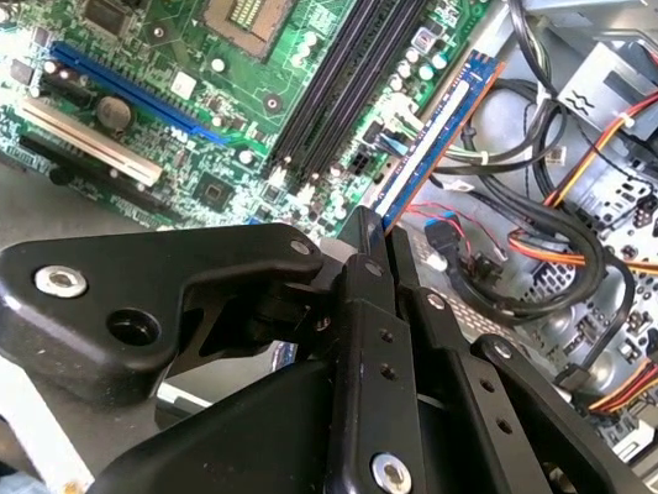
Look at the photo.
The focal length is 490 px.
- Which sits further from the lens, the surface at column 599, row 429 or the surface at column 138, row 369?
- It's the surface at column 599, row 429.
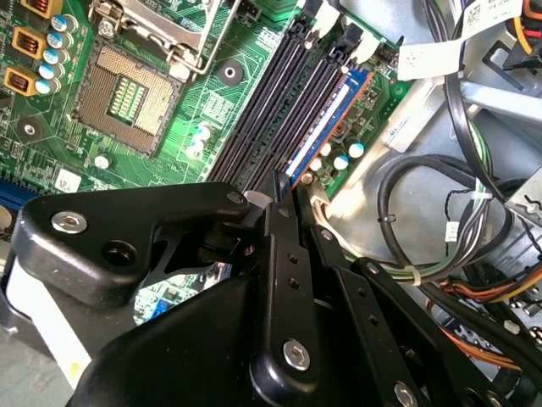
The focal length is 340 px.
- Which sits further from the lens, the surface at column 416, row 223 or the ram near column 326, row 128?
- It's the surface at column 416, row 223.
